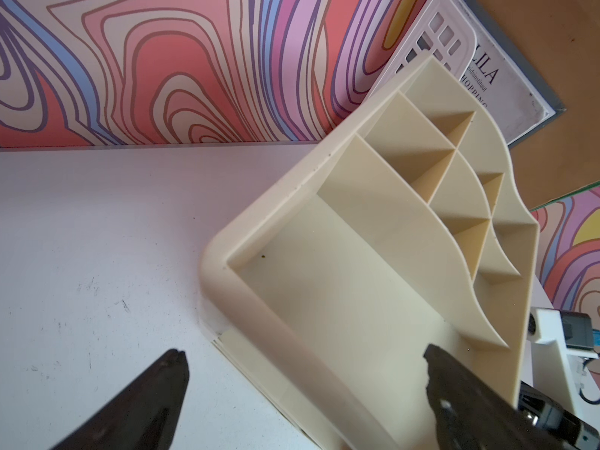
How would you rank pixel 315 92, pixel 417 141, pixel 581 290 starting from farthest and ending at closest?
pixel 581 290, pixel 315 92, pixel 417 141

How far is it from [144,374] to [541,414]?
311 mm

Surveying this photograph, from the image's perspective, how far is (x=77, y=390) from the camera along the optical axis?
261 millimetres

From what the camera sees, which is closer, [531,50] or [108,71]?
[531,50]

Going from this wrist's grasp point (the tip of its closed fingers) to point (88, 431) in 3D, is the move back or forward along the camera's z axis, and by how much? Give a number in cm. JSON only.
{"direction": "back", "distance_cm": 3.4}

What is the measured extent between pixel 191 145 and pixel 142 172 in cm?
8.7

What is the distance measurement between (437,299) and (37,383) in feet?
1.226

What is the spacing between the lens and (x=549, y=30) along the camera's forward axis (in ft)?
0.795

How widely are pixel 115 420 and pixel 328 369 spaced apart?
60 millimetres

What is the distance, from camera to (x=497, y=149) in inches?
7.24

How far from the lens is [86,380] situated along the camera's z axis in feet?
0.871

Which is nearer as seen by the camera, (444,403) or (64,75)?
(444,403)

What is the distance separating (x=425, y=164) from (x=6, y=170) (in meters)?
0.462

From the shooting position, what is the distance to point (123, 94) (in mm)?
322

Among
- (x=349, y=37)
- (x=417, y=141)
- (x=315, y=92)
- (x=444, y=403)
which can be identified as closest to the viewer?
(x=444, y=403)

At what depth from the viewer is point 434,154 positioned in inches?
6.37

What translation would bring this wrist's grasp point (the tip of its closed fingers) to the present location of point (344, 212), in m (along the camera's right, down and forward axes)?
(0.027, -0.057, 0.066)

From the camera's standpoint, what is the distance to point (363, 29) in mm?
351

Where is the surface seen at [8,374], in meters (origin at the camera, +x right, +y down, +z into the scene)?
(-0.283, 0.136, 0.249)

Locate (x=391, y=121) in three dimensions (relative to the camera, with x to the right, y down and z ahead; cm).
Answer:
(6.0, -6.3, 16.3)

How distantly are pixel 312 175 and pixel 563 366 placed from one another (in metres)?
0.298

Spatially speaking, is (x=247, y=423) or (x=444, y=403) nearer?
(x=444, y=403)

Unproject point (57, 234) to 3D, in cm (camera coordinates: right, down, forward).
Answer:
(-28.8, 1.0, 30.1)

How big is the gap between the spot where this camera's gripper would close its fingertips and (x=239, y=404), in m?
0.266

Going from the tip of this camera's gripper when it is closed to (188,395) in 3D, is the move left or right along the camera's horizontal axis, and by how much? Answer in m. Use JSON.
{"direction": "left", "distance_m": 0.127}

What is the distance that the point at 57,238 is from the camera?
300mm

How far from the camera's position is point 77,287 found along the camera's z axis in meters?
0.289
